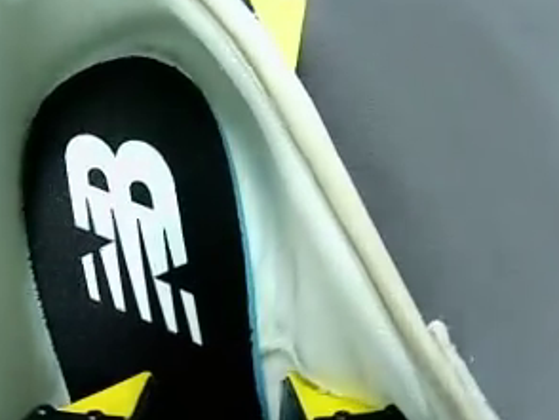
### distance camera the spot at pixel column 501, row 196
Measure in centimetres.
13.3 cm

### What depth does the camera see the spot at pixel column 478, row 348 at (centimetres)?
12.8 cm

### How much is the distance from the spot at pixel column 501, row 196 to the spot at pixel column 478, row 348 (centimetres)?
5.6 cm

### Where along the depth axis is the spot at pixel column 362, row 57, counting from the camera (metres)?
0.139 m

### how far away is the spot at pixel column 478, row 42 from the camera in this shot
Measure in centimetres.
13.9 cm

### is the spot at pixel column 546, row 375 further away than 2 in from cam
yes

